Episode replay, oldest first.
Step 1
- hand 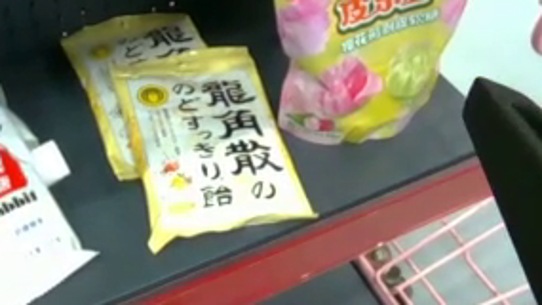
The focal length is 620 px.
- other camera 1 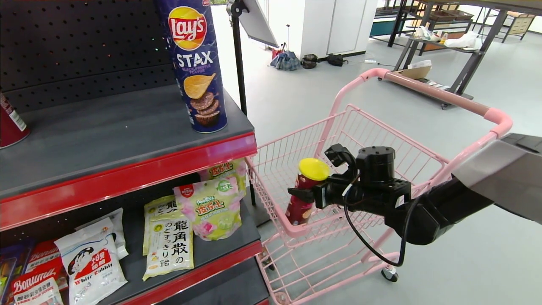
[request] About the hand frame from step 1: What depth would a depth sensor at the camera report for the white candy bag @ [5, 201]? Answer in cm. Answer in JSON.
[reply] {"answer_cm": 43.3}
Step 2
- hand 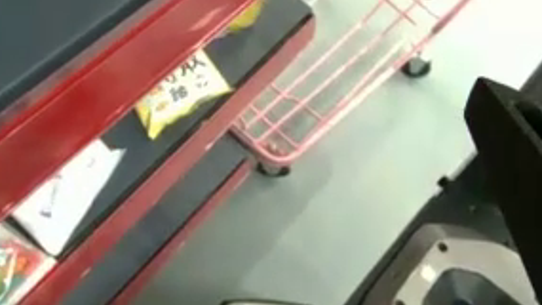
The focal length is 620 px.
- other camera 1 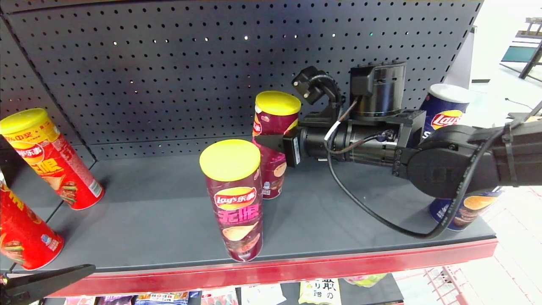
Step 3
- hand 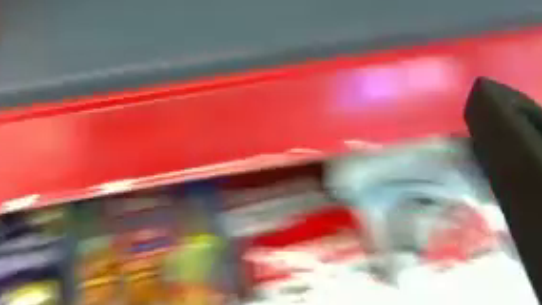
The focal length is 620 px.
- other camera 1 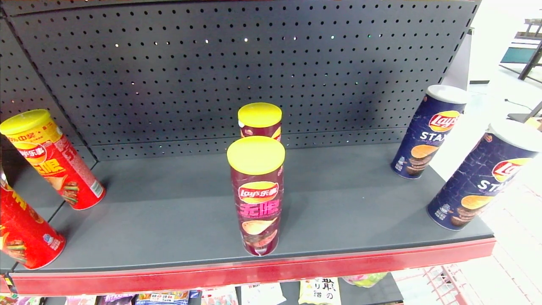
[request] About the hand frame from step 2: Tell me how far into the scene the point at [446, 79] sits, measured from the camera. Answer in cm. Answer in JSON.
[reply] {"answer_cm": 174.4}
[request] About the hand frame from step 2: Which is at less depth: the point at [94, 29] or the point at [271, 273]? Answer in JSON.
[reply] {"answer": "point at [94, 29]"}
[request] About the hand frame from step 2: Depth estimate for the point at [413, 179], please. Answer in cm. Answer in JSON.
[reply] {"answer_cm": 156.4}
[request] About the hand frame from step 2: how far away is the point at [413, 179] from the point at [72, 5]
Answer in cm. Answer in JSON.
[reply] {"answer_cm": 136.6}
